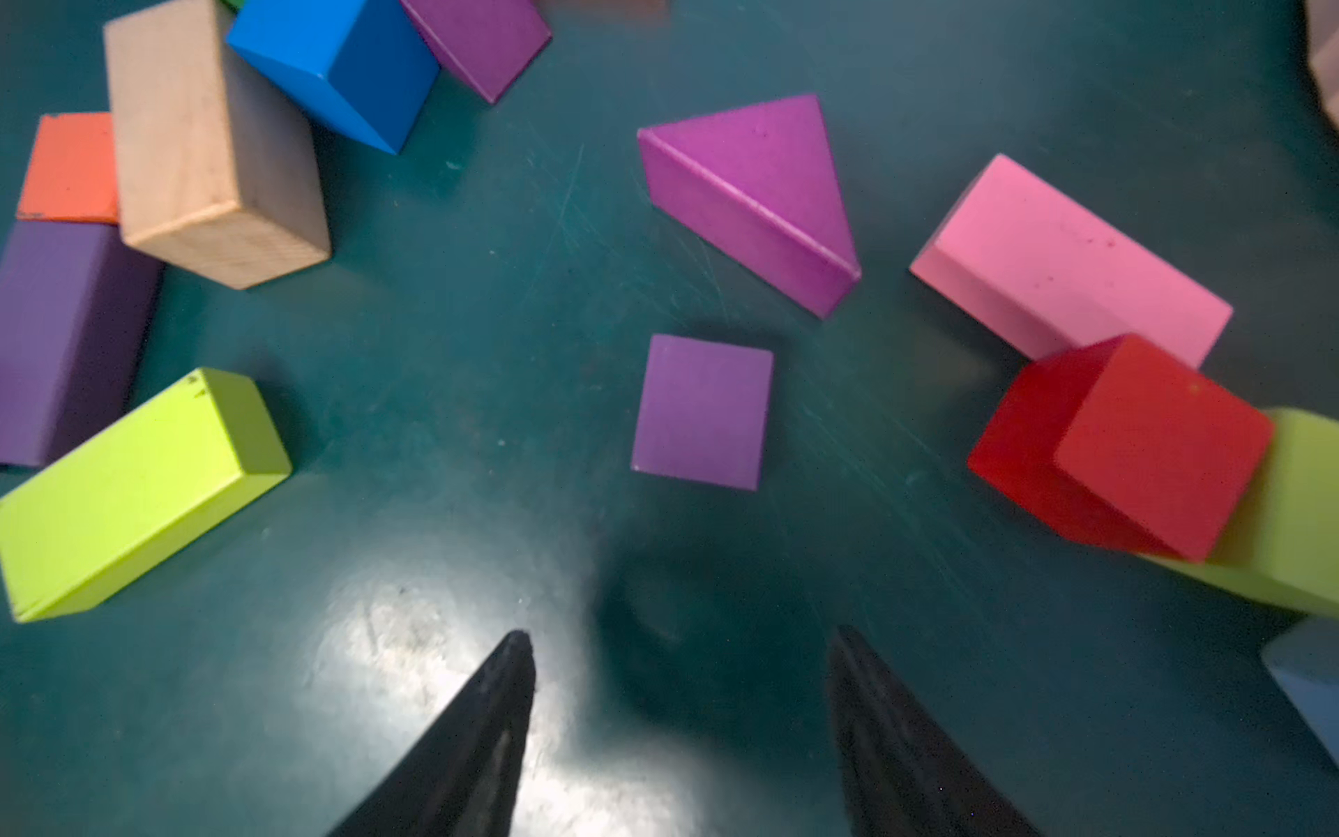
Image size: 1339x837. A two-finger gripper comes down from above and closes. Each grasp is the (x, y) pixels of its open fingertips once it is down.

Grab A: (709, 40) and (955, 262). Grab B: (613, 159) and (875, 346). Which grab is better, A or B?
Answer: B

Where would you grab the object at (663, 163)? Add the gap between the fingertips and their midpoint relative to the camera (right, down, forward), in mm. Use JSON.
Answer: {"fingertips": [[600, 220], [882, 269]], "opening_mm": 74, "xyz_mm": [18, -37, 123]}

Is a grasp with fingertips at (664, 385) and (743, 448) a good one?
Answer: No

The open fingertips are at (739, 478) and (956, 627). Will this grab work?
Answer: No

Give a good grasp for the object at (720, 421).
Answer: [[603, 400], [805, 434]]

